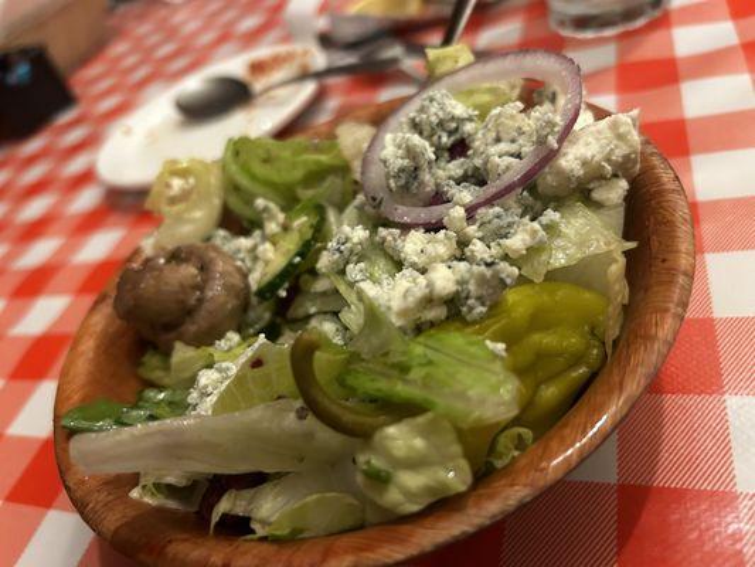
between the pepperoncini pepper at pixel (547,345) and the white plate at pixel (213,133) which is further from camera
The white plate

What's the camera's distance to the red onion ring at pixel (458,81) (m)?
0.373 m

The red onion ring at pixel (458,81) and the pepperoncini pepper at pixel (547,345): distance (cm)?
10.9 cm

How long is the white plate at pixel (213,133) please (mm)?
131 mm

